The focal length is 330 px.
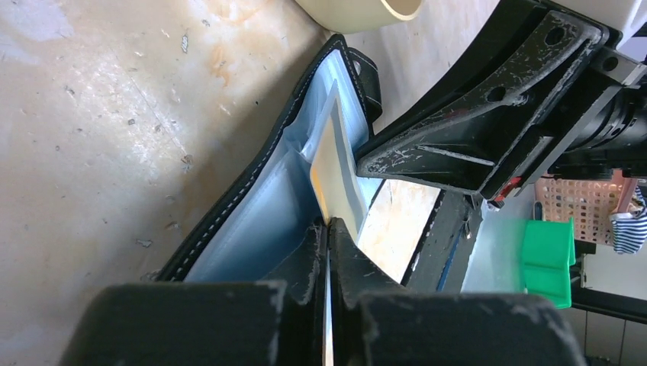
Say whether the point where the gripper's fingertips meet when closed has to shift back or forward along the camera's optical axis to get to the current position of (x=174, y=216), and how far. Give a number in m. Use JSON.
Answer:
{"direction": "back", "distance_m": 0.031}

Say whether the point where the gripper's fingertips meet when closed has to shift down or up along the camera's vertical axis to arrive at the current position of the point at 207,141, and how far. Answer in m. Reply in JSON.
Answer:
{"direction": "up", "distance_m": 0.035}

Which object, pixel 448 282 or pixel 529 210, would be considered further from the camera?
pixel 529 210

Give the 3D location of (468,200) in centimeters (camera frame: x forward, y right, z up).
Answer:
(37.5, 16.0, -2.0)

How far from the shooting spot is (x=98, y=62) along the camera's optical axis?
9.8 cm

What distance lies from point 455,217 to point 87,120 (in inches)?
13.06

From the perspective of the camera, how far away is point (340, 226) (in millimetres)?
132

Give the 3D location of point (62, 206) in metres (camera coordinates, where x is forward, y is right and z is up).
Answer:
(0.093, -0.076, -0.007)

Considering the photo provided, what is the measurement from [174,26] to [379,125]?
0.144m

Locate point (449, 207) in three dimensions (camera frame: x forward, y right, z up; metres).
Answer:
(0.339, 0.125, -0.025)

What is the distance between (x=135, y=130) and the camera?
107 millimetres

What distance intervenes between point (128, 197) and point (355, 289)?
0.264 ft

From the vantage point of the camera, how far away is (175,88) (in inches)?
4.58

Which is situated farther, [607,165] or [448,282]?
[448,282]

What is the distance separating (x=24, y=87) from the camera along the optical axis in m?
0.085

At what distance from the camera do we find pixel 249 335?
30 millimetres

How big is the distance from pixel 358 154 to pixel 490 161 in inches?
2.97

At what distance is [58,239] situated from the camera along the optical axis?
0.303 feet

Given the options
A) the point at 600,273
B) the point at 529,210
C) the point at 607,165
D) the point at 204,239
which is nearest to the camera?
the point at 204,239

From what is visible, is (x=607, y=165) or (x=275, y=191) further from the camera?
(x=607, y=165)

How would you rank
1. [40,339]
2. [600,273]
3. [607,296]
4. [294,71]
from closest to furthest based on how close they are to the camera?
[40,339] < [294,71] < [607,296] < [600,273]

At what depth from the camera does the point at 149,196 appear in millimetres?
111

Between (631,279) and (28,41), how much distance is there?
5.672 meters

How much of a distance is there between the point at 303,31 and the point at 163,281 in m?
0.129

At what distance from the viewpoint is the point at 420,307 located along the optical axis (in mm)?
32

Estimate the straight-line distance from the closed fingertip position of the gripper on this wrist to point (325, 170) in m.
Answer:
0.026

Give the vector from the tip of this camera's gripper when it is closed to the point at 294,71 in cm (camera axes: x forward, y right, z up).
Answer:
(1.2, -1.7, 7.4)
